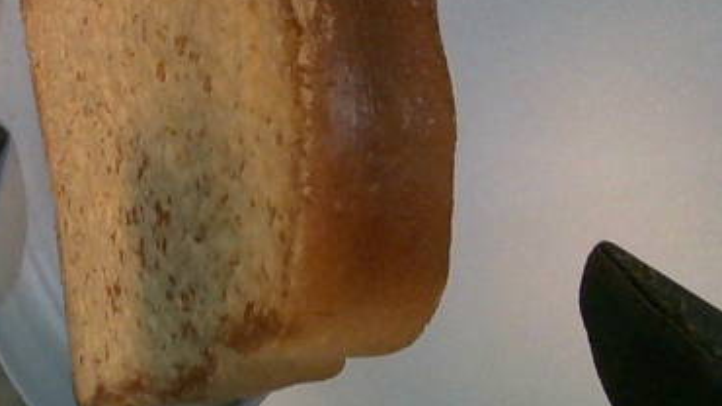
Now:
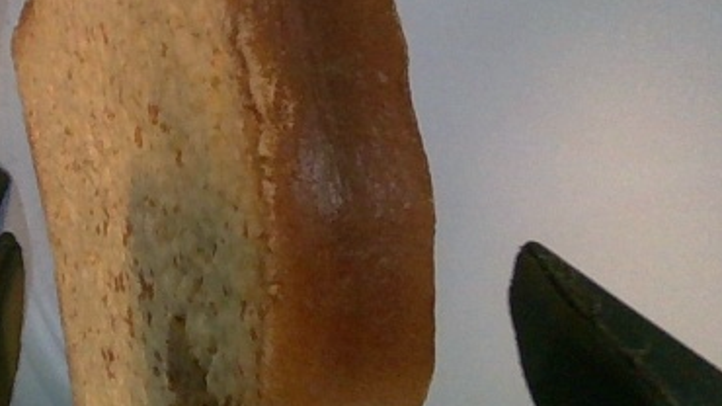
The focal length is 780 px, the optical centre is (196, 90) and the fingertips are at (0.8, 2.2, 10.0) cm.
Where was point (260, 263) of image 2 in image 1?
[294, 167]
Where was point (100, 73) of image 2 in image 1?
[121, 14]
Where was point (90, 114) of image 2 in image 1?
[107, 56]
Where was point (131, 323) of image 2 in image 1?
[143, 253]
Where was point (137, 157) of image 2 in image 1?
[159, 90]
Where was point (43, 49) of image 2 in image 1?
out of view
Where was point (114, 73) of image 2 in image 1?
[137, 11]
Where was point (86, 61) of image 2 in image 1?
[105, 5]
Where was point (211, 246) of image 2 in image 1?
[239, 162]
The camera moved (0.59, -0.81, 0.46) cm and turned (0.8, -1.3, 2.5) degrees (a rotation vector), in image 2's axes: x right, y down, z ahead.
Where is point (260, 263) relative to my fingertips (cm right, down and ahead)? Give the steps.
In image 1: (294, 167)
Lens distortion: small
With the camera's turn undone = (294, 167) rotated by (-0.8, 1.3, -2.5) degrees = (316, 174)
Shift in y = 174 - 263 = -89 px
Pixels from centre = 174 - 90 = 84 px
Depth = (focal length * move down - pixels from centre * move ahead) / shift = (780 * (-0.81) - 84 * 0.46) / (-89) = (-631.8 - 38.64) / (-89) = -670.44 / (-89) = 7.5 cm
Right of the camera = (x - centre x) * depth / focal length = (260 - 196) * 7.5 / 780 = 0.6 cm
Down from the camera = (y - centre y) * depth / focal length = (263 - 90) * 7.5 / 780 = 1.7 cm
From the fingertips = (right, down, depth) - fingertips = (0.6, 1.7, 7.5) - (0.8, 2.2, 10.0) = (-0.2, -0.5, -2.5) cm
Would closing now pinch that exact spot? maybe
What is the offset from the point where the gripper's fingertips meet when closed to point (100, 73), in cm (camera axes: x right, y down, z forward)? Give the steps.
In image 1: (121, 14)
Lens distortion: small
With the camera's turn undone = (121, 14) rotated by (-0.8, 1.3, -2.5) degrees = (136, 28)
Shift in y = 28 - 73 = -45 px
Pixels from centre = 28 - 90 = -62 px
Depth = (focal length * move down - pixels from centre * move ahead) / shift = (780 * (-0.81) - (-62) * 0.46) / (-45) = (-631.8 - (-28.52)) / (-45) = -603.28 / (-45) = 13.4 cm
Right of the camera = (x - centre x) * depth / focal length = (100 - 196) * 13.4 / 780 = -1.6 cm
Down from the camera = (y - centre y) * depth / focal length = (73 - 90) * 13.4 / 780 = -0.3 cm
From the fingertips = (right, down, depth) - fingertips = (-1.6, -0.3, 13.4) - (0.8, 2.2, 10.0) = (-2.4, -2.5, 3.4) cm
Would closing now pinch that exact spot? no
